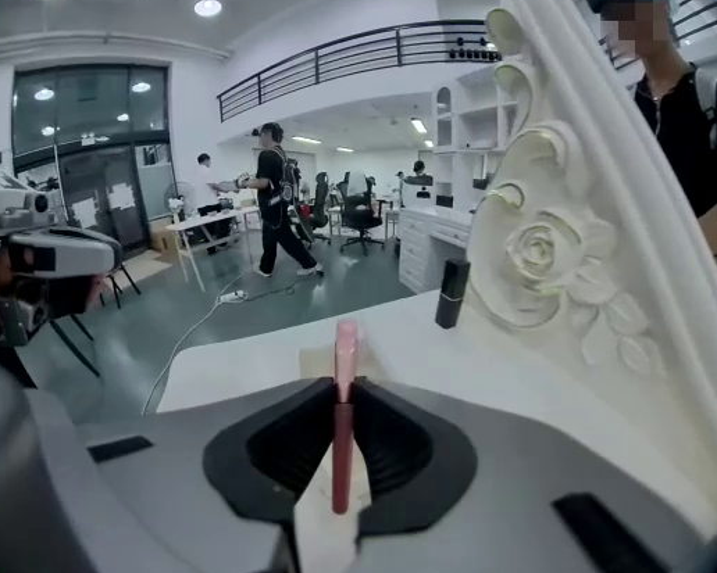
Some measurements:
**So how far is the short black tube at <450, 294> from the spot at <306, 293>?**
around 76in

**Estimate depth: the short black tube at <450, 294>.**
around 8in

**How far from the camera would you say the spot at <352, 210> is?**
around 115in

**Camera-to-spot at <505, 165> range?**
around 6in

**Is the spot at <405, 260> further away from the camera than the spot at <463, 315>?**
yes

